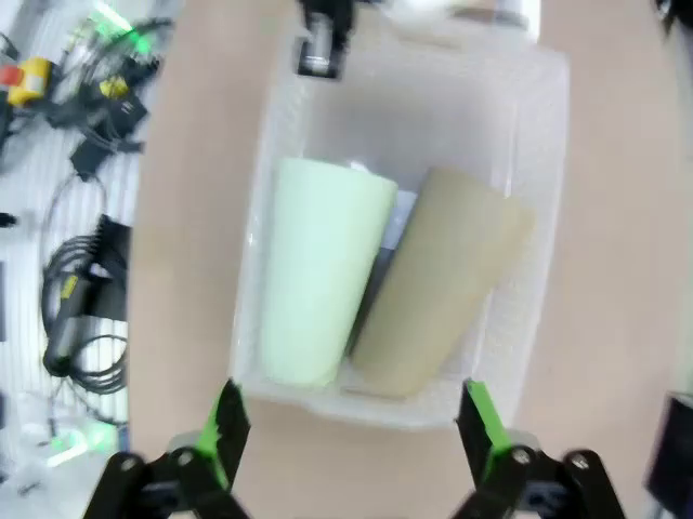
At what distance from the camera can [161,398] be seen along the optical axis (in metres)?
0.350

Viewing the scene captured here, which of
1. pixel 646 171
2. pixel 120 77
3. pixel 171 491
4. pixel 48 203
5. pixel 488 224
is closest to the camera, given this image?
pixel 171 491

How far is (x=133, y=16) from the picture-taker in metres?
0.451

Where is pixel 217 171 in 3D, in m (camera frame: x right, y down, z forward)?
(-0.123, -0.096, 0.343)

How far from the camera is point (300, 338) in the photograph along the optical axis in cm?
26.4

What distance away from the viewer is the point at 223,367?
1.137 ft

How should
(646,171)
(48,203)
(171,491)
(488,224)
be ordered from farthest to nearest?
(48,203), (646,171), (488,224), (171,491)

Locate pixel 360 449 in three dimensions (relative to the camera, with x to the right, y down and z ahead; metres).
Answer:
(0.010, 0.163, 0.341)

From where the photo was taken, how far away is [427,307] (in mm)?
256

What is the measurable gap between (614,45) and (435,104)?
240mm

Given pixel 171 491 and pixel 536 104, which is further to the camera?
pixel 536 104

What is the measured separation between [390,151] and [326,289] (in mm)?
152

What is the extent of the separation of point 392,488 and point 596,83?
46.0 cm

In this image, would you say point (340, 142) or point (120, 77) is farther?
point (120, 77)

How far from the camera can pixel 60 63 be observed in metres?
0.442

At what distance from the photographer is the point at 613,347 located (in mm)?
325

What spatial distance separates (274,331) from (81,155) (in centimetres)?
47.7

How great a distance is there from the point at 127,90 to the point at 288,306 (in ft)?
1.541

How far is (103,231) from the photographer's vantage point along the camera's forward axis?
468 mm

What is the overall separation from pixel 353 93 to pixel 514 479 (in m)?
0.333

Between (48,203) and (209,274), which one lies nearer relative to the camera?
(209,274)

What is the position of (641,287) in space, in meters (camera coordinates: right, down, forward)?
(0.298, 0.013, 0.321)

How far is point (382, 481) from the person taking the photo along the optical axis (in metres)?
0.340
